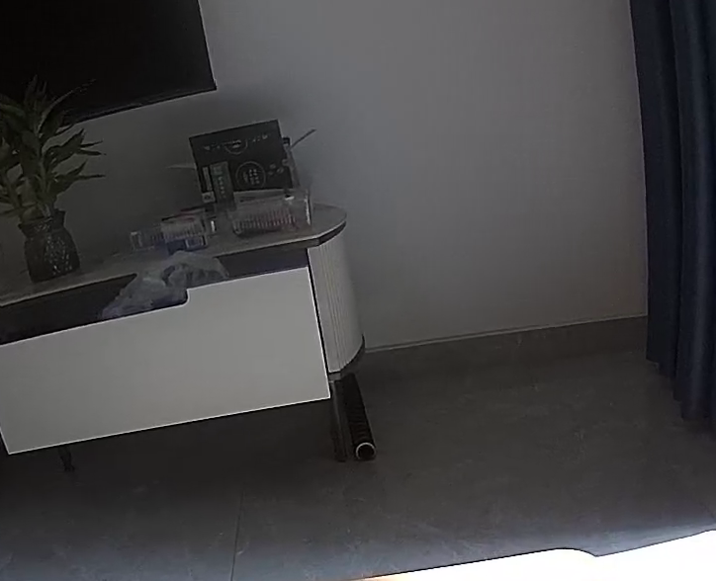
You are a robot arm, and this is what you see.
1. Guess how far the surface at <436, 98> is from the lens. Reply in plain English.
It's 1.48 m away.
2. Roughly how far is the surface at <492, 336> from the surface at <195, 130> in the actual scene? Reply in plain English.
I get 0.78 m.
3. I need to know which of the surface at <626, 326> and the surface at <231, 523> is farther from the camera. Reply in plain English.
The surface at <626, 326>, I'd say.
